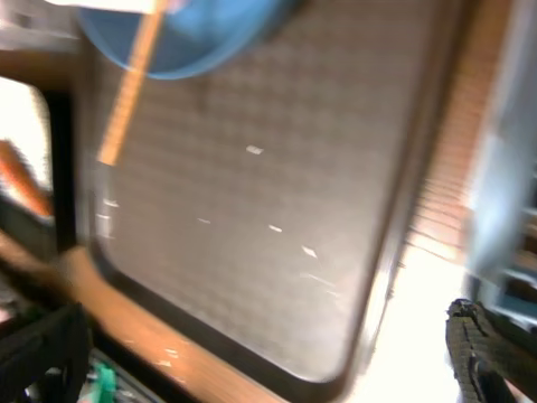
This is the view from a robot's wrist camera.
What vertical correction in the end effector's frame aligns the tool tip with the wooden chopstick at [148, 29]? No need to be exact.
You'd move 7 cm up.
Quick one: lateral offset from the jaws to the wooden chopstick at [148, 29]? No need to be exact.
Maybe 7 cm to the left.
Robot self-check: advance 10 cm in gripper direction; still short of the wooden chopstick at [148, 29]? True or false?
True
